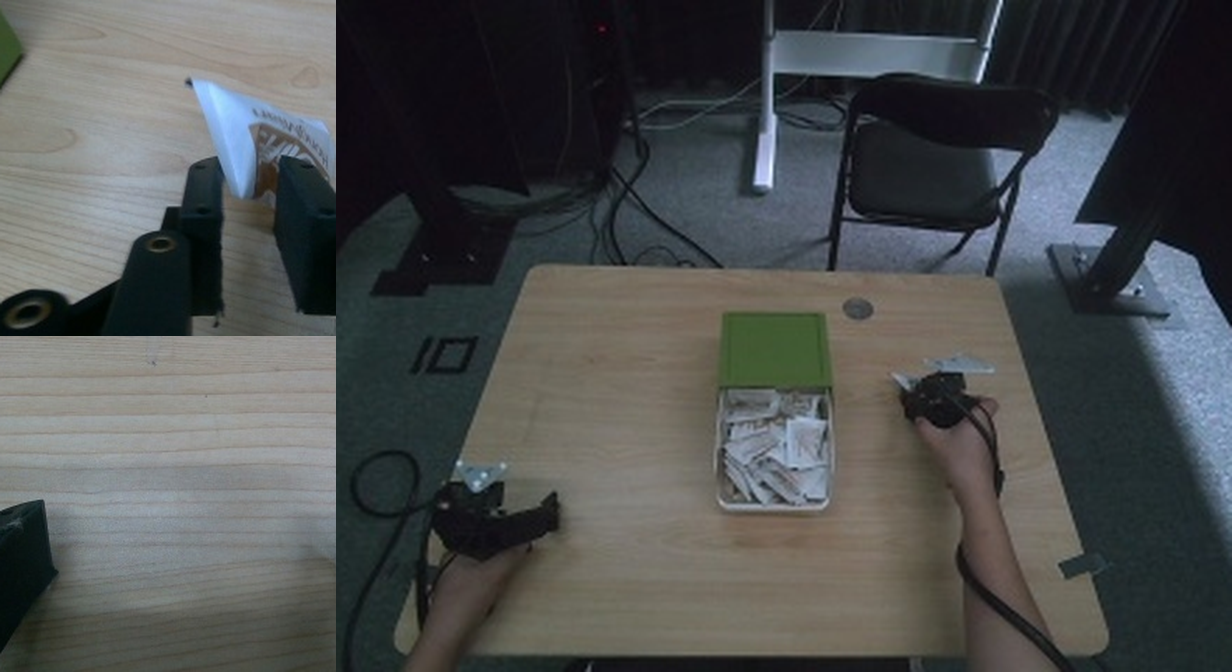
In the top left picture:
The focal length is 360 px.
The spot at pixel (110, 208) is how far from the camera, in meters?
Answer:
It's about 0.140 meters away.
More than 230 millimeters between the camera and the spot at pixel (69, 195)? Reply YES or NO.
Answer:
NO.
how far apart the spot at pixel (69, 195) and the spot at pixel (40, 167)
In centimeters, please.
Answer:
About 1.9 centimeters apart.
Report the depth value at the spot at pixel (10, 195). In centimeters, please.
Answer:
Approximately 14.9 centimeters.
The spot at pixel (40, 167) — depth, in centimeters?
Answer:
15.4 centimeters.
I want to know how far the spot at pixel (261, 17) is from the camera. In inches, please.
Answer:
It's 7.2 inches away.
